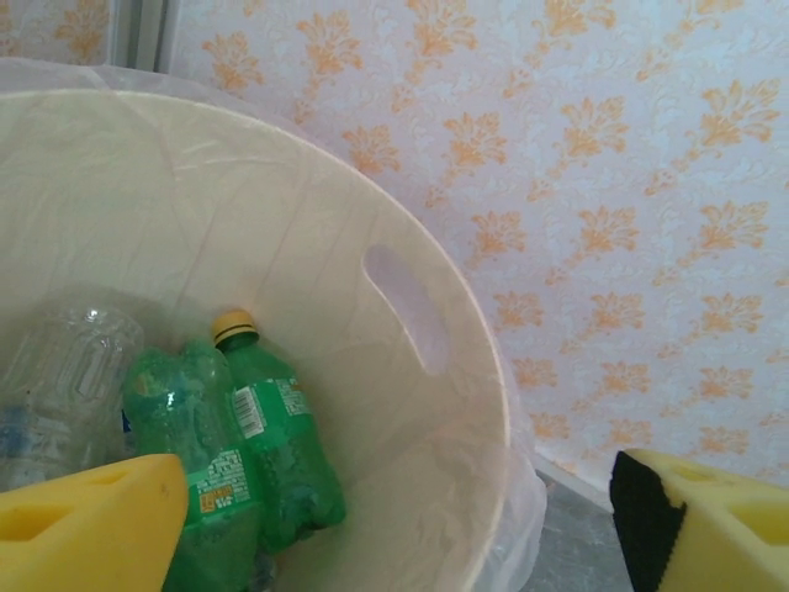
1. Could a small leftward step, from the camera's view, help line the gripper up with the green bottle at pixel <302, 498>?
yes
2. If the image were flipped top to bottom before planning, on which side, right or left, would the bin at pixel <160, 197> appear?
left
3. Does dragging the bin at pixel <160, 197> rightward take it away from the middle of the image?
no
